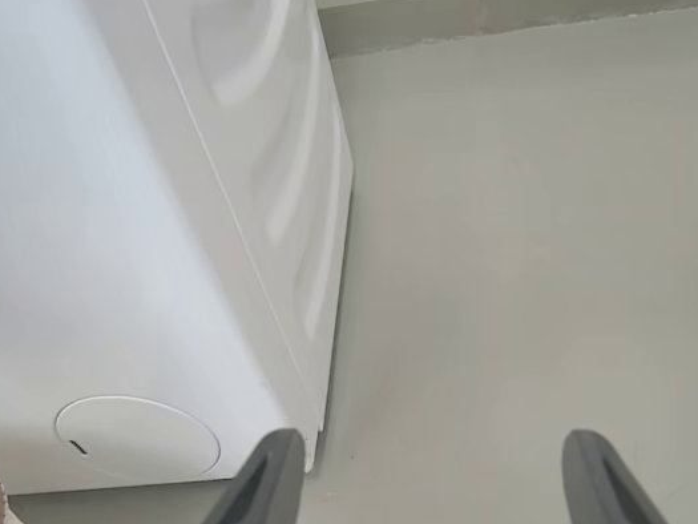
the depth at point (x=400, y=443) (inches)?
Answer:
18.7
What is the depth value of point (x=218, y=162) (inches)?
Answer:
13.6
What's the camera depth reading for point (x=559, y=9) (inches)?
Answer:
37.5
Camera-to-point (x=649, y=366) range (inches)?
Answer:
18.8
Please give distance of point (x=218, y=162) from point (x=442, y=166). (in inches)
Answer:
17.2
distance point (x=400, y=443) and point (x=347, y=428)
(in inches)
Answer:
1.8
